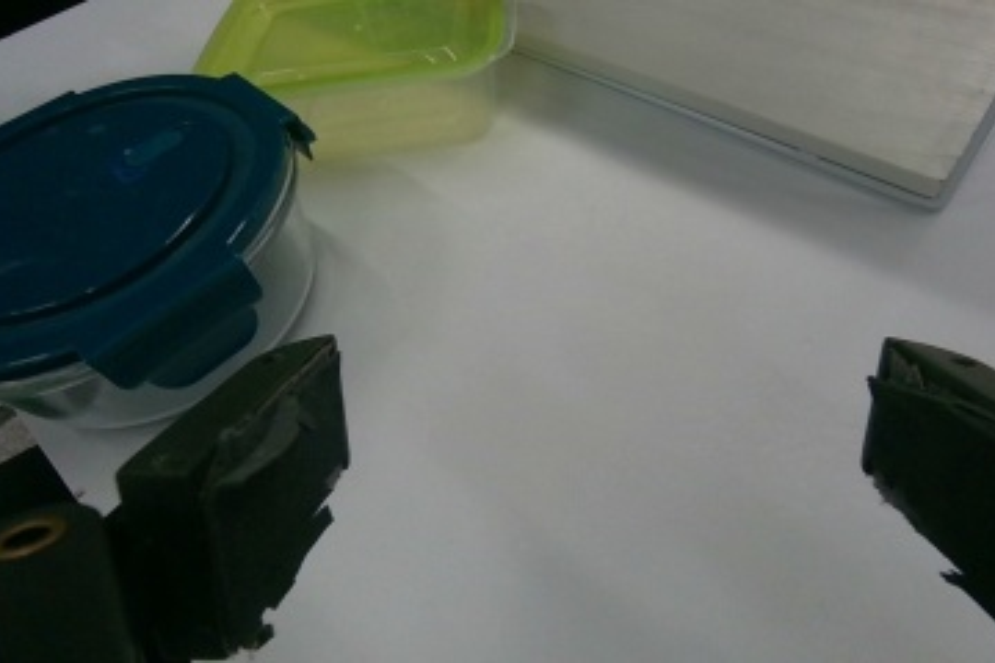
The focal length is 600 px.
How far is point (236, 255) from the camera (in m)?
0.185
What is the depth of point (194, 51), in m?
0.396
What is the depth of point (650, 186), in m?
0.279
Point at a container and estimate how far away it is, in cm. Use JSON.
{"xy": [139, 247], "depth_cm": 18.9}
